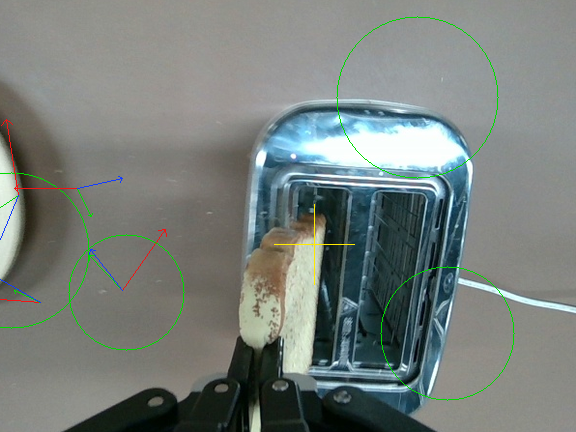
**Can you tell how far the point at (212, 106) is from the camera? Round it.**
41 cm

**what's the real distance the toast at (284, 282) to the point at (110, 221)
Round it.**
35 cm

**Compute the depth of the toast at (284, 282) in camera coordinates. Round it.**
17 cm

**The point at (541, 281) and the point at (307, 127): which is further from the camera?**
the point at (541, 281)

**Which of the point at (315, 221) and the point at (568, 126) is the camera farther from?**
the point at (568, 126)

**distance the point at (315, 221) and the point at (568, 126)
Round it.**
34 cm

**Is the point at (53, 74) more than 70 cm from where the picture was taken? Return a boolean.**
false

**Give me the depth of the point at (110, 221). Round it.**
44 cm

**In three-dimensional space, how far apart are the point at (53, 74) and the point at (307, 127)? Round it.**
33 cm

